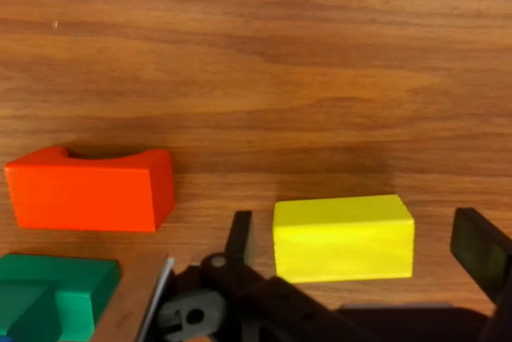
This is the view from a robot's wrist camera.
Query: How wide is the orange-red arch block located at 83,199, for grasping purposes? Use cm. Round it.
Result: 3 cm.
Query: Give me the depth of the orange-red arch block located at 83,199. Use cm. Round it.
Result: 16 cm.
